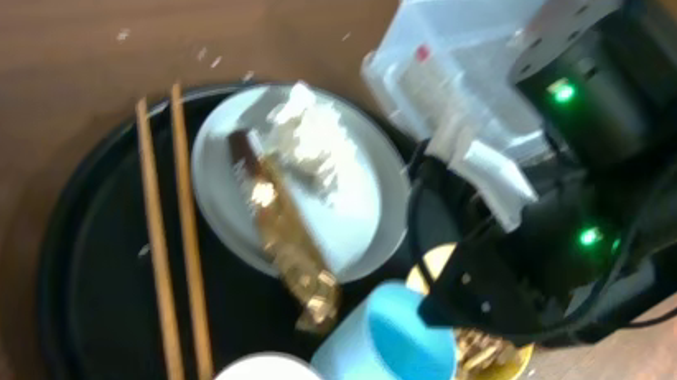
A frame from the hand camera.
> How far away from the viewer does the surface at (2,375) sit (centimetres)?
32.7 cm.
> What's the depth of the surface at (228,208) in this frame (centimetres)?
41.5 cm.
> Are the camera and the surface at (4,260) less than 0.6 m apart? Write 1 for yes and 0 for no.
1
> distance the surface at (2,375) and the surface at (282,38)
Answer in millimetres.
374 mm.
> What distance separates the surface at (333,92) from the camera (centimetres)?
54.7 cm.
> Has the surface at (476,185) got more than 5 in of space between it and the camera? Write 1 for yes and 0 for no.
1
